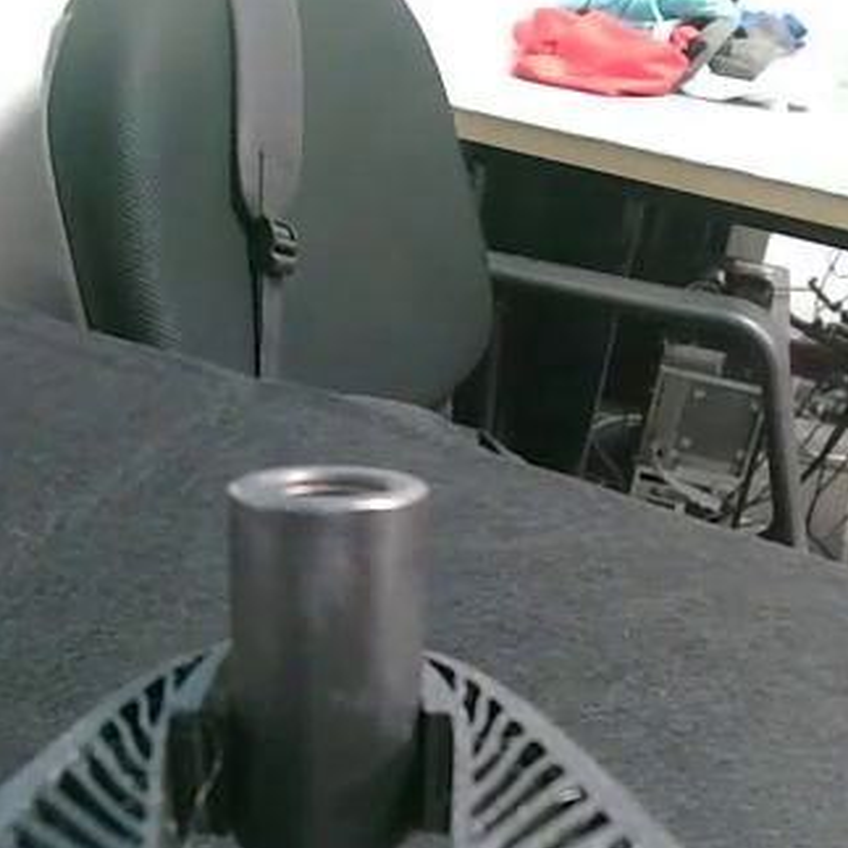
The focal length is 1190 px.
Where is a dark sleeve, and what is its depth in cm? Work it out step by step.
Location: (326, 623)
Opposite edges: (224, 665), (421, 668)
Apparent span = √((421 − 224)² + (668 − 665)²) = 197 px
True span ≈ 2.1 cm
Distance from the camera = focal length × true span ÷ apparent span = 1190 × 2.1 ÷ 197 = 12.7 cm
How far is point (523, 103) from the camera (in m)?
1.201
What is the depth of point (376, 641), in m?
0.121
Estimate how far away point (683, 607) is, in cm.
38.2
